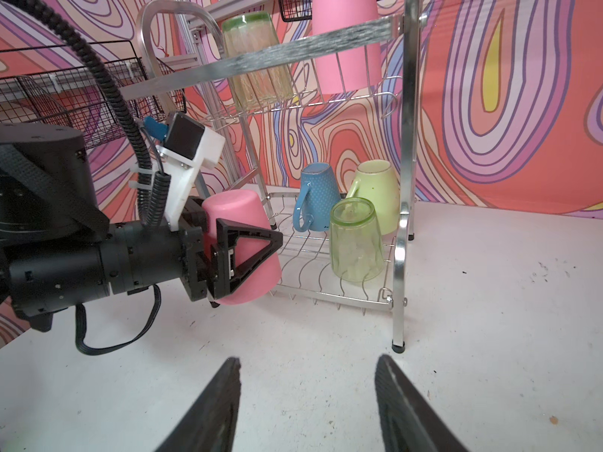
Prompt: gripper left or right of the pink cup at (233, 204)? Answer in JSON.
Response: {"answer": "right"}

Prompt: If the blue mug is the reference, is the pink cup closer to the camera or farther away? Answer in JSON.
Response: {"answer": "closer"}

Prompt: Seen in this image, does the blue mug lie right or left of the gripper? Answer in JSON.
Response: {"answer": "right"}

